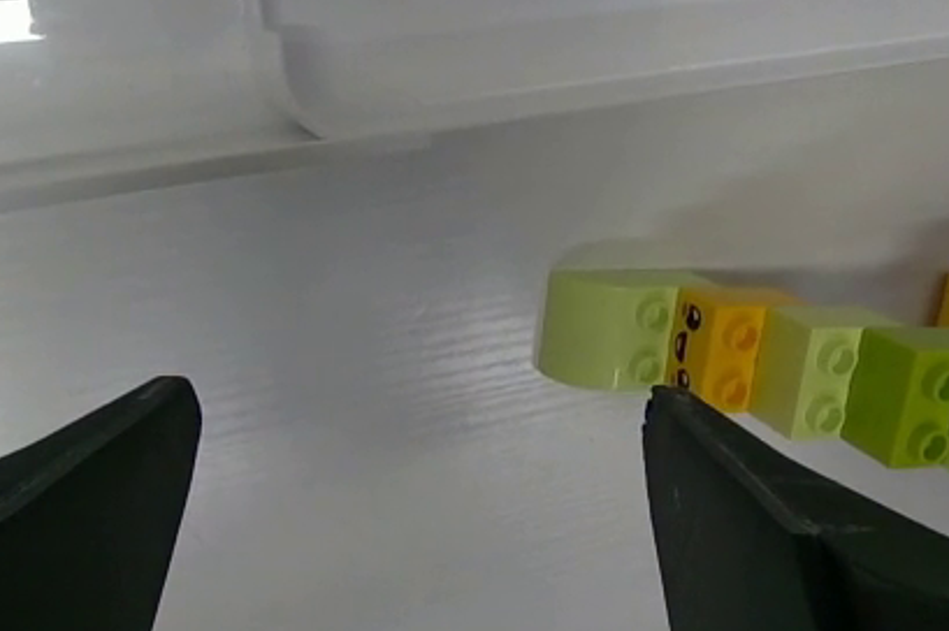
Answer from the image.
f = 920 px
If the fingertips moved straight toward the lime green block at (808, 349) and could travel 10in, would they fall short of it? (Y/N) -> N
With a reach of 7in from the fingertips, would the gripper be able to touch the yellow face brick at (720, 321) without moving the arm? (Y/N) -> Y
